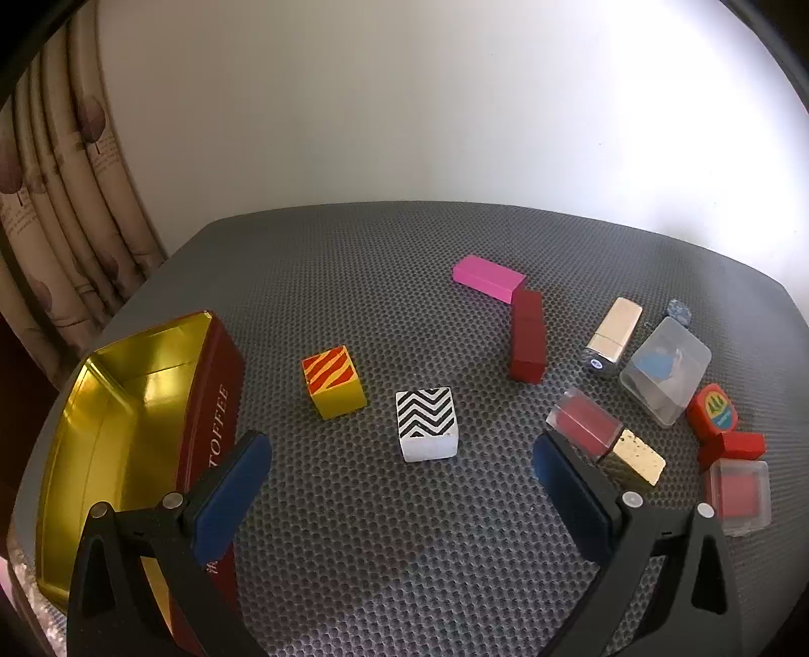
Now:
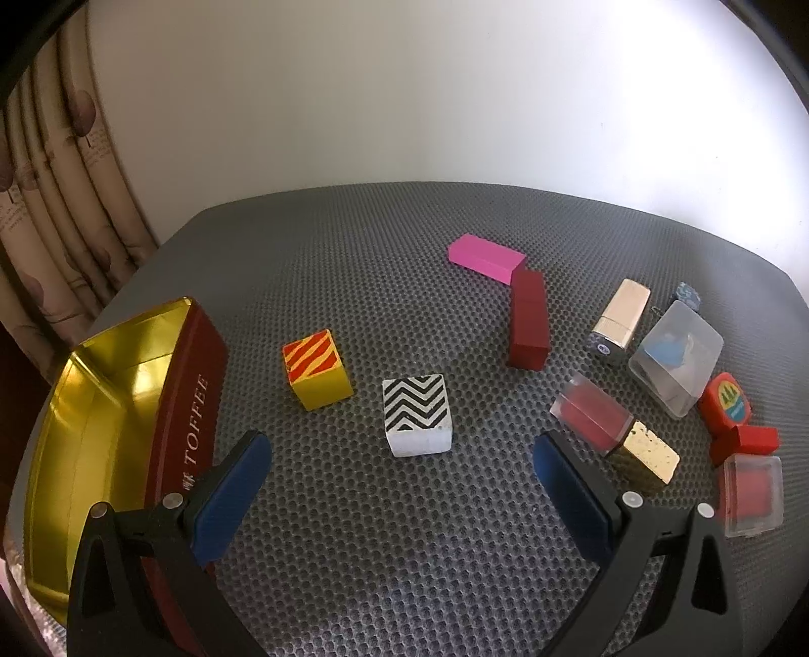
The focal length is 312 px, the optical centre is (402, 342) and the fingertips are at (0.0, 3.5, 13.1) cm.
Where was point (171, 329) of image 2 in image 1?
[190, 341]
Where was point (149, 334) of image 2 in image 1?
[165, 344]
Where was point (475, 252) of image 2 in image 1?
[478, 272]
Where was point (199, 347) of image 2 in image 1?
[220, 359]
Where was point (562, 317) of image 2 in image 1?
[558, 334]
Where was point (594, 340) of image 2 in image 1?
[588, 356]
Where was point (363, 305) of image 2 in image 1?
[374, 322]
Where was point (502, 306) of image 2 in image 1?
[503, 324]
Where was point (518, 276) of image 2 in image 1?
[518, 296]
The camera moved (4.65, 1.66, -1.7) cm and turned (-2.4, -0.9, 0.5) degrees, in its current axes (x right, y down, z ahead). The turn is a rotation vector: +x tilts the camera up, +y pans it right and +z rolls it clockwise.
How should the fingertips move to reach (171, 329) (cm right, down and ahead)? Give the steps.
Same point in image 1: (190, 341)
Lens distortion: too large to triangulate
Estimated depth ≈ 20.6 cm
Right of the camera ≈ -19.2 cm
Down from the camera ≈ -1.1 cm
Offset = (right, down, depth) − fingertips = (-19.2, -1.1, 20.6) − (0.0, 3.5, 13.1) = (-19.2, -4.6, 7.5) cm
Between the fingers? no
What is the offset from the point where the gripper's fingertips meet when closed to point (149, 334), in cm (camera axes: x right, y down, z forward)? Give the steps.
Same point in image 1: (165, 344)
Lens distortion: too large to triangulate
Estimated depth ≈ 20.3 cm
Right of the camera ≈ -21.8 cm
Down from the camera ≈ -0.7 cm
Offset = (right, down, depth) − fingertips = (-21.8, -0.7, 20.3) − (0.0, 3.5, 13.1) = (-21.8, -4.2, 7.2) cm
Between the fingers? no
